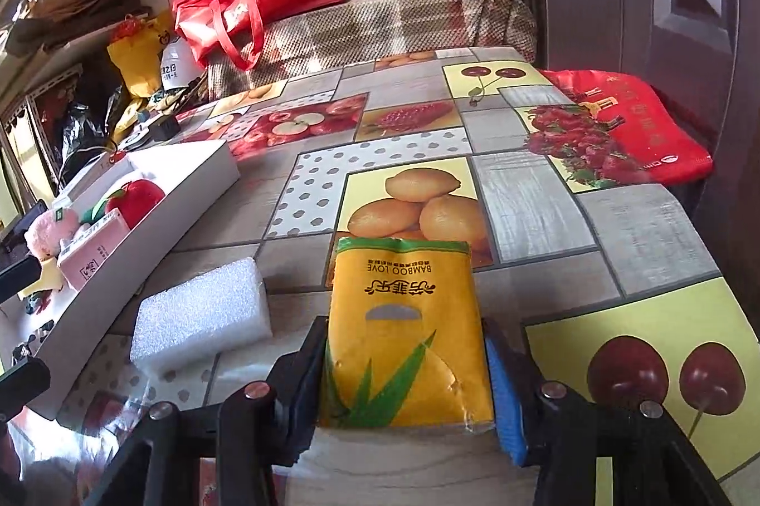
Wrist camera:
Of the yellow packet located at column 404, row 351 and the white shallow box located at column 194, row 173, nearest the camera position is the yellow packet.
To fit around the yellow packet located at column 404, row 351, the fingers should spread 0.048 m.
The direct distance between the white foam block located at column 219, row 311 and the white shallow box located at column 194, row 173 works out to 0.157 m.
